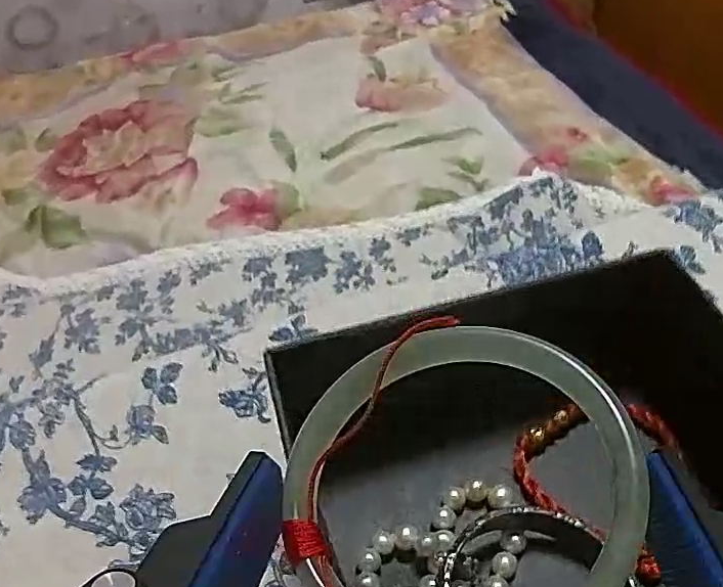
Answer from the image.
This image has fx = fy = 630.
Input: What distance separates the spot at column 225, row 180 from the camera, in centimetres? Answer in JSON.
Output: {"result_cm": 81.0}
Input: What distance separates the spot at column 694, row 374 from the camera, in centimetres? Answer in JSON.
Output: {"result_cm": 17.7}
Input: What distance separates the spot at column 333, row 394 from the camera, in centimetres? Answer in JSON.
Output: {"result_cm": 13.1}
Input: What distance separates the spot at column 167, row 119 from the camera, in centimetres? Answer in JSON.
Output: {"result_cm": 94.6}
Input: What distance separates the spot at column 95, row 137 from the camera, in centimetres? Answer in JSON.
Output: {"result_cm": 93.0}
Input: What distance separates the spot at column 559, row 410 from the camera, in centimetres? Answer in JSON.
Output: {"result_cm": 20.2}
